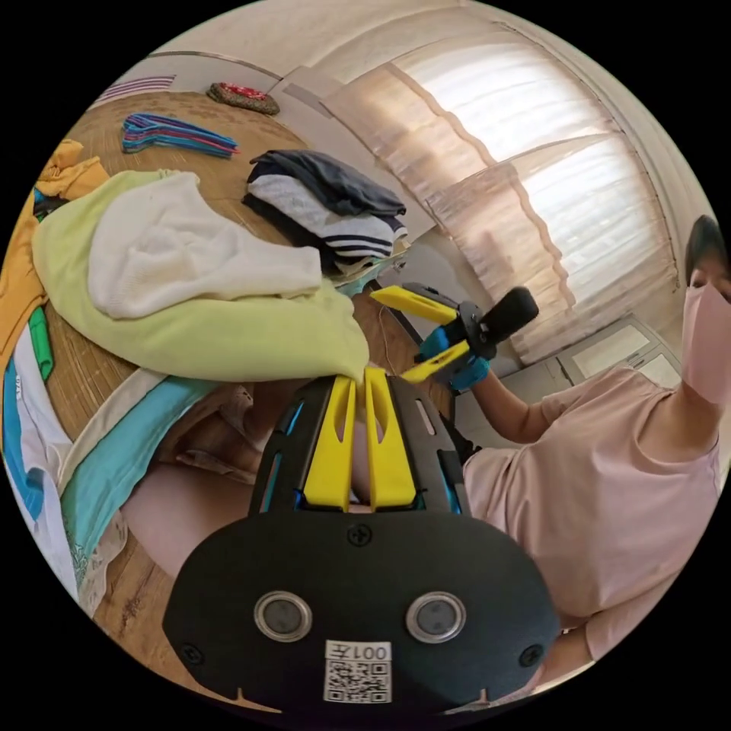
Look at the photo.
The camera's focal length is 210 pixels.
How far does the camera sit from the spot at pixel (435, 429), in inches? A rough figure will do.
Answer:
3 in.
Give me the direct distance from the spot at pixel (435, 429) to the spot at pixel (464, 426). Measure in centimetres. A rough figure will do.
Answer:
Straight line: 199 cm.
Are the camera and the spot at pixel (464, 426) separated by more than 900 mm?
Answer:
Yes.
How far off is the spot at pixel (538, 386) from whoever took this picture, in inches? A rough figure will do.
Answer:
Somewhere near 59 in.
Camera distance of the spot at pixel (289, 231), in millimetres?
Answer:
The camera is 373 mm from the spot at pixel (289, 231).
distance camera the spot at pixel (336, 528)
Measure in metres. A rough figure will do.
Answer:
Depth: 0.05 m.
